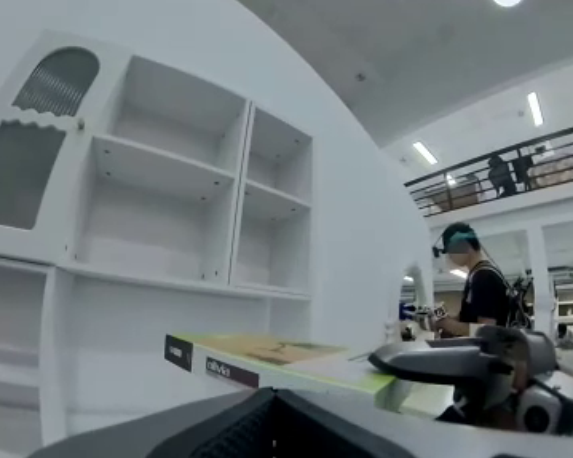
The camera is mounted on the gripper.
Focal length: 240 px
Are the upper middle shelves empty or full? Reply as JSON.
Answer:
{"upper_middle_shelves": "empty"}
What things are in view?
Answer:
A white shelving unit, a flat item with a green and yellow top, a person in a black shirt, a railing and ceiling lights are in view.
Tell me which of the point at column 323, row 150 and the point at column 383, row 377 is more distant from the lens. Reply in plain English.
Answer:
The point at column 323, row 150 is more distant.
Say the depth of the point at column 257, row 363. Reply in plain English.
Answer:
It's about 15.1 cm away.
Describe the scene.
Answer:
A white shelving unit stands against a white wall, with a flat green-edged item in front of it. On the right, a person in a black shirt and cap stands near some equipment. Behind them is an upper level with a dark railing, under a ceiling with bright lights.
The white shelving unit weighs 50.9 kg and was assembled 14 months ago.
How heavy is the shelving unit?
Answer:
The white shelving unit weighs 50.9 kg.
